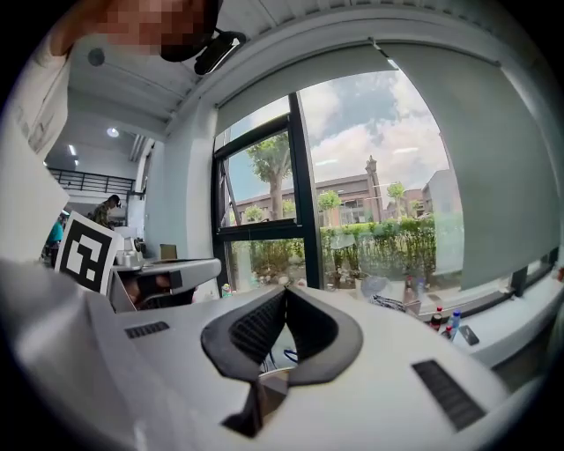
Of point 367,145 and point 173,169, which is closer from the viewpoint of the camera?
point 367,145

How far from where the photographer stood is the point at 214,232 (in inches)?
45.35

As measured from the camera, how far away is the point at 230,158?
47.85 inches

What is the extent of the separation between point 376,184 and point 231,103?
61.72 inches

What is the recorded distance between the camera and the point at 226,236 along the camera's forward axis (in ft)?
3.654

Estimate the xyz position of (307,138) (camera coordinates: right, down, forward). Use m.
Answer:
(0.137, -0.550, 0.785)

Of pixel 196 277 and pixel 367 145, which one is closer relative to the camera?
pixel 196 277

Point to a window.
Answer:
(353, 219)

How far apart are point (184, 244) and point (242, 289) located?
2.330 feet

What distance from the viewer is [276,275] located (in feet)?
3.425

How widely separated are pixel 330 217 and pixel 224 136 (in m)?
1.405

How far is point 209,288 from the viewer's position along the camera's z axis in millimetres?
1027

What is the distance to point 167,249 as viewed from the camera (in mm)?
1197

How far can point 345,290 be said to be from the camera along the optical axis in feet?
2.575

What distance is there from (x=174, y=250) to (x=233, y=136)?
1.287 m

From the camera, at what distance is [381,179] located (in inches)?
25.30

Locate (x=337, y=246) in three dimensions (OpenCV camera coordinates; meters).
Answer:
(0.319, 0.147, 0.783)

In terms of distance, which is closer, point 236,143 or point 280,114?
point 280,114
